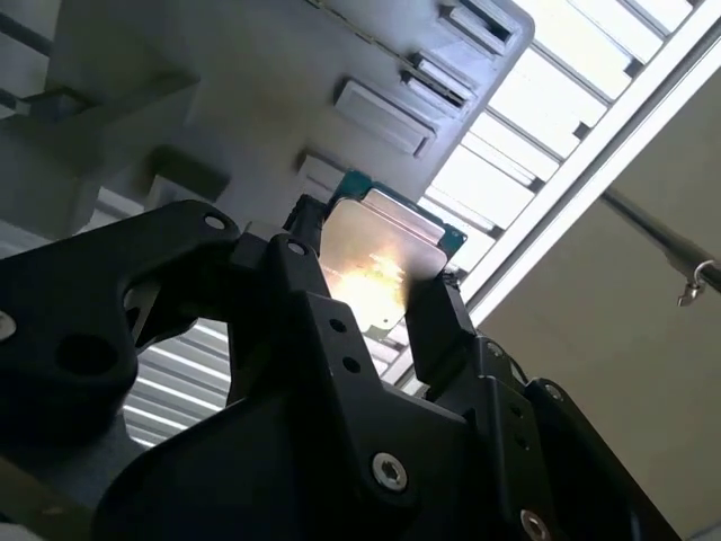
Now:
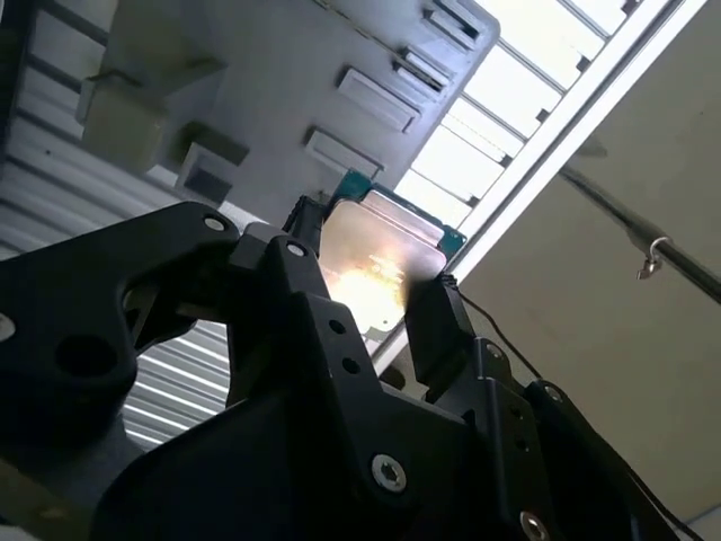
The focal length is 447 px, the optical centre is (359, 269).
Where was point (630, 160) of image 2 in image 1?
[647, 161]
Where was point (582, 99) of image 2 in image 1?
[631, 111]
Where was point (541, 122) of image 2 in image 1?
[580, 139]
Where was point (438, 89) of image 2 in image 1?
[459, 104]
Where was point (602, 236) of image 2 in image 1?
[617, 240]
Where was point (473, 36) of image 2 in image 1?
[503, 38]
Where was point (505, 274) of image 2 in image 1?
hidden
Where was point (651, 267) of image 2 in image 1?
[694, 293]
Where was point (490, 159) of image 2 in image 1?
[519, 184]
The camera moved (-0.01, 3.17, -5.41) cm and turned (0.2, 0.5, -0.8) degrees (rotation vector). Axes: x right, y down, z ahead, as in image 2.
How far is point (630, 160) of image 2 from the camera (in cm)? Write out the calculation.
Match in image 1: (647, 161)
Lens distortion: small
Corrected for the turn = (647, 161) rotated by (-0.2, -0.5, 0.8) degrees = (643, 167)
Parallax in x = 643 - 630 = 13 px
Pixels from centre = 643 - 359 = 284 px
Depth = (focal length * move right - pixels from centre * move ahead) / parallax = (447 * (-0.01) - 284 * (-5.41)) / 13 = (-4.47 - (-1536.44)) / 13 = 1531.97 / 13 = 117.8 cm
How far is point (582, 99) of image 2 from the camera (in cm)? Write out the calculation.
Match in image 1: (631, 111)
Lens distortion: small
Corrected for the turn = (631, 111) rotated by (-0.2, -0.5, 0.8) degrees = (628, 117)
Parallax in x = 628 - 582 = 46 px
Pixels from centre = 628 - 359 = 269 px
Depth = (focal length * move right - pixels from centre * move ahead) / parallax = (447 * (-0.01) - 269 * (-5.41)) / 46 = (-4.47 - (-1455.29)) / 46 = 1450.82 / 46 = 31.5 cm
